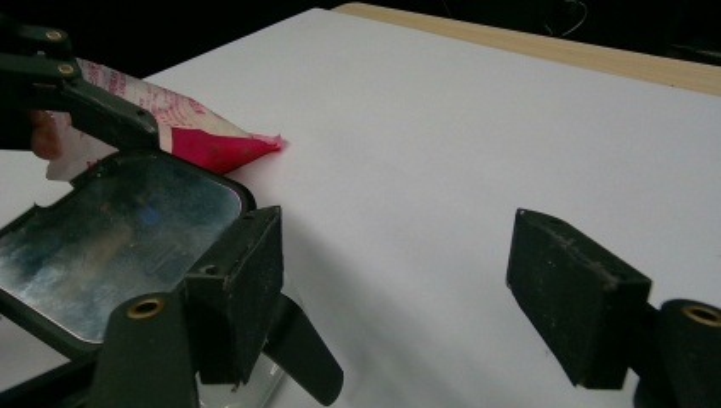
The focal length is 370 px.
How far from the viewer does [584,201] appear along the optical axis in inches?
8.88

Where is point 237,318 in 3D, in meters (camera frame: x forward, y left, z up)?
(0.066, 0.022, -0.021)

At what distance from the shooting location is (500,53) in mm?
381

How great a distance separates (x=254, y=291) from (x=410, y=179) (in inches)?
8.00

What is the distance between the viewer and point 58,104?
0.515 feet

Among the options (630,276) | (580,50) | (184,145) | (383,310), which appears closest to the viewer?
(630,276)

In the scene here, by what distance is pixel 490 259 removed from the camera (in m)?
0.208

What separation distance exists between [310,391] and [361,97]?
0.284 meters

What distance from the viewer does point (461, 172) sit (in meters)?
0.264

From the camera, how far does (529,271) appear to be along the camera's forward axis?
0.293 ft

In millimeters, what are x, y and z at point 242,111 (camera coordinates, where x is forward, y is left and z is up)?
(384, 122, 96)

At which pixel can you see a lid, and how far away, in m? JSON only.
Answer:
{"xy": [124, 242], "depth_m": 0.133}

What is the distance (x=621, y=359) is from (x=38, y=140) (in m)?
0.238

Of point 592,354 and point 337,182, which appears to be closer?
point 592,354

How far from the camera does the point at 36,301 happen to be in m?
0.119

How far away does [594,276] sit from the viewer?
67mm

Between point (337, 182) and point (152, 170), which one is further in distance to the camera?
point (337, 182)

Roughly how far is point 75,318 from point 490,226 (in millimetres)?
202
